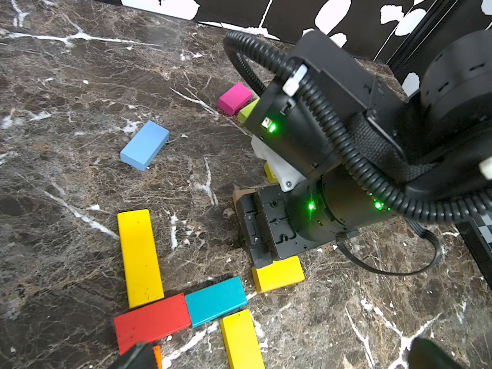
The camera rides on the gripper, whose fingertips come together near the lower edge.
Compute the distance along the gripper's forward axis from the finger tips to the red block at column 152, row 321. I need it in millimetres. Roughly is fine. Just the number. 104
I need the approach-axis distance from the fingertips to the short yellow block at column 277, row 274. I need it in millimetres. Roughly is fine. Just the number. 177
The long yellow block at column 140, row 258 sits on which side of the fingers, left or right? left
